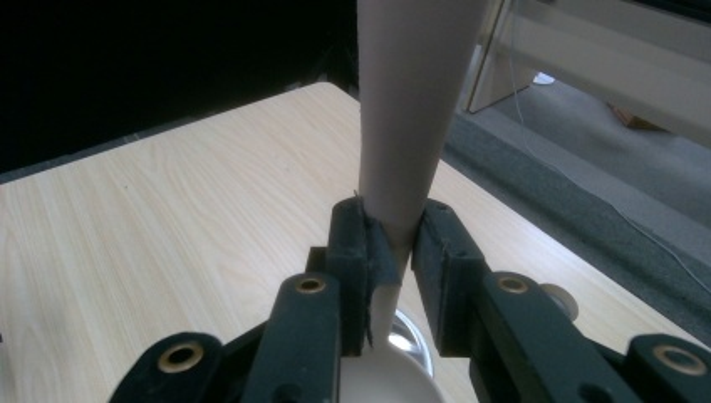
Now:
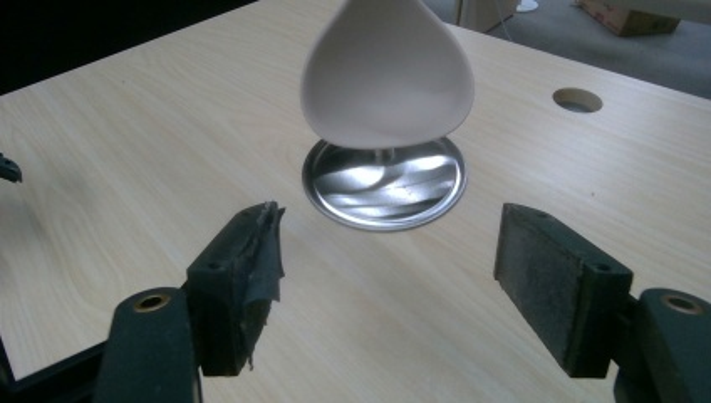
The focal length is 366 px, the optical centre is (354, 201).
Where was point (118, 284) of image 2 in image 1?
out of view
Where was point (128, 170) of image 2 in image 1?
[110, 316]
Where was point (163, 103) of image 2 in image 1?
[159, 226]
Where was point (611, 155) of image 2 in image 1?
hidden
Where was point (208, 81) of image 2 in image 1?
[208, 204]
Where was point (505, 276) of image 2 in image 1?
on the gripper
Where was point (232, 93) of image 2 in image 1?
[228, 226]
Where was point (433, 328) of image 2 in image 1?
out of view
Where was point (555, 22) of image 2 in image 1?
[568, 100]
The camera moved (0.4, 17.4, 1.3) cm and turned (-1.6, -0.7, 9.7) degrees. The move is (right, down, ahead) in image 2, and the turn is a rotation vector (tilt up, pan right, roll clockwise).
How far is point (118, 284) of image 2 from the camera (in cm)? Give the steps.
Same point in image 1: out of view, so can't triangulate
Depth ≈ 27.0 cm
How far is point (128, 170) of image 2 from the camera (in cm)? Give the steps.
Same point in image 1: (110, 316)
Lens distortion: small
With the camera's turn undone = (110, 316) rotated by (1.6, 0.7, -9.7) degrees = (140, 342)
Shift in y = 342 − 170 = 172 px
Pixels from centre = 342 − 201 = 141 px
Depth = (focal length × move down − pixels from centre × move ahead) ÷ shift = (366 × 17.4 − 141 × 1.3) ÷ 172 = (6368.4 − 183.3) ÷ 172 = 6185.1 ÷ 172 = 36.0 cm
